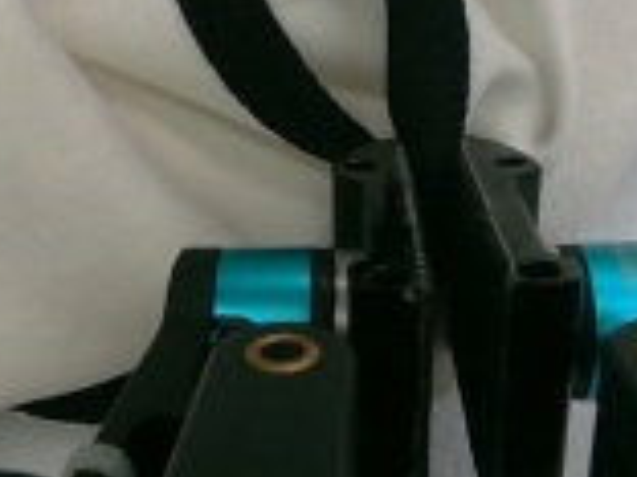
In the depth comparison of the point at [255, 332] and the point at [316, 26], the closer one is the point at [255, 332].
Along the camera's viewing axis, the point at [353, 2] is 14 centimetres out.
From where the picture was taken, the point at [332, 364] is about 7 centimetres away.
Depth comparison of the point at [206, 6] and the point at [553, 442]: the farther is the point at [206, 6].
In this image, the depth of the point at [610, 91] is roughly 12 centimetres.
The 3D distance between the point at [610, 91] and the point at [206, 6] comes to 6 centimetres.
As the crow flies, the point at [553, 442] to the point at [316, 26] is 8 centimetres.
